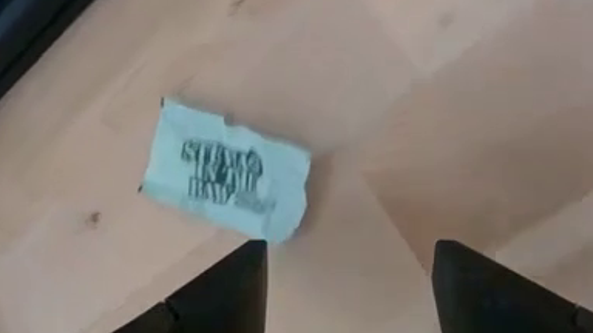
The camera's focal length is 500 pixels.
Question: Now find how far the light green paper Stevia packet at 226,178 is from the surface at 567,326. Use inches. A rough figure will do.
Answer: The segment joining the surface at 567,326 and the light green paper Stevia packet at 226,178 has a length of 4 inches.

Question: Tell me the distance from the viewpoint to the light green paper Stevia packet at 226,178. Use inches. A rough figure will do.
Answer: The light green paper Stevia packet at 226,178 sits 6 inches from the camera.

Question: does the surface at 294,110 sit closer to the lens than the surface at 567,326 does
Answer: no

